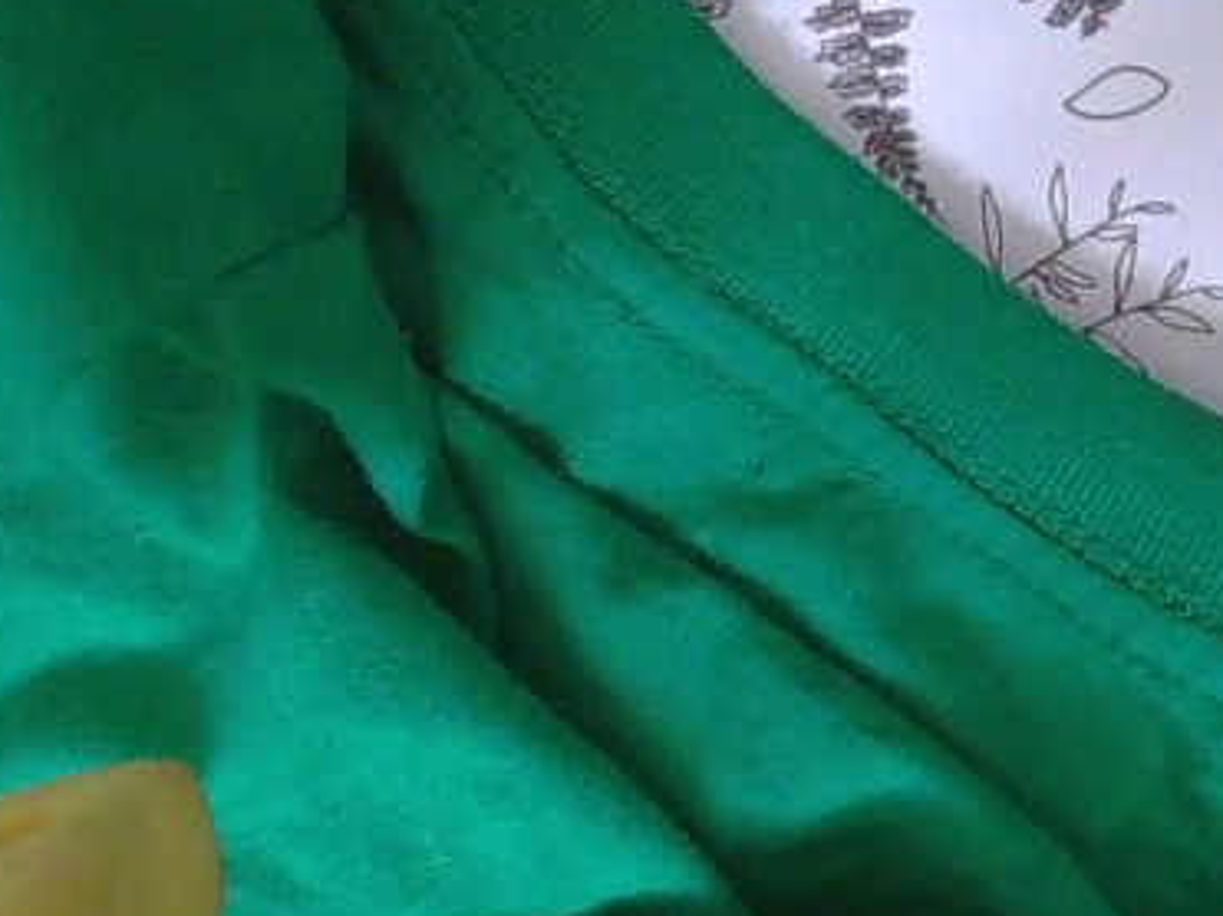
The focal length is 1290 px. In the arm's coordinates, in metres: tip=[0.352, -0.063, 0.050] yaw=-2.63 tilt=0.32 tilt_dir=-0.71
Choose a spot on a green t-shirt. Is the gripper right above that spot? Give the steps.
Green t-shirt: at (321, 360)
Going straight down, the gripper lands at: (851, 650)
Offset right in the image ≈ -0.047 m
Offset up in the image ≈ 0.030 m
Image right, in the arm's axes = (cos(yaw), sin(yaw)) = (cos(-2.63), sin(-2.63)) = (-0.872, -0.490)
Image up, in the arm's axes = (-sin(yaw), cos(yaw)) = (0.490, -0.872)
Move = offset right × image right + offset up × image up = -0.047 × (-0.872, -0.490) + 0.030 × (0.490, -0.872) = (0.056, -0.003) m
Goal = tip + move = (0.352, -0.063) + (0.056, -0.003) = (0.408, -0.066) m
Length of the move = √(0.056² + (-0.003)²) = 0.056 m
Lined up (within 0.02 m)? 0.056 ≥ 0.02, so no
